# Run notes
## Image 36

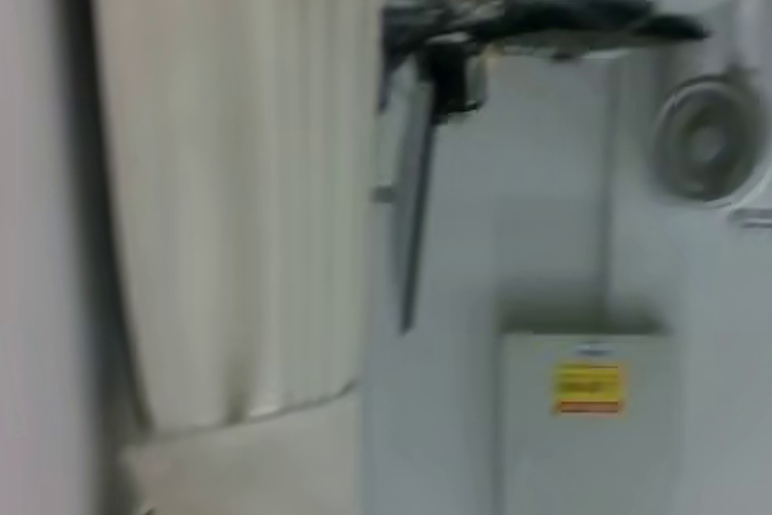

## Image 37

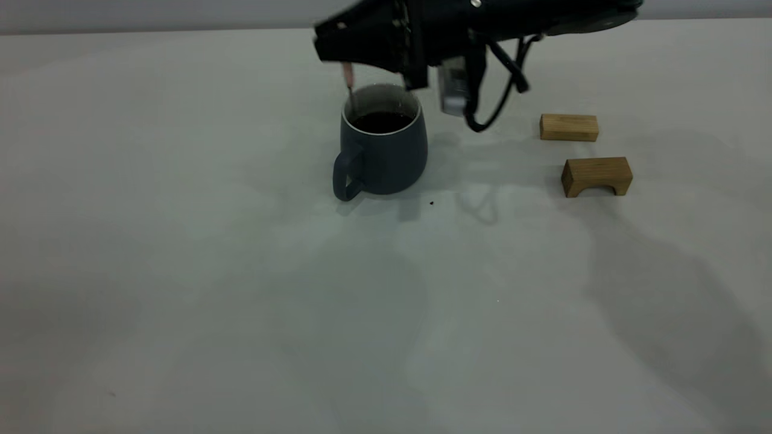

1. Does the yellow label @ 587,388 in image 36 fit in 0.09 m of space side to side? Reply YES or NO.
NO
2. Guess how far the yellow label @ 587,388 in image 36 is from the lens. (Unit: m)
3.03 m
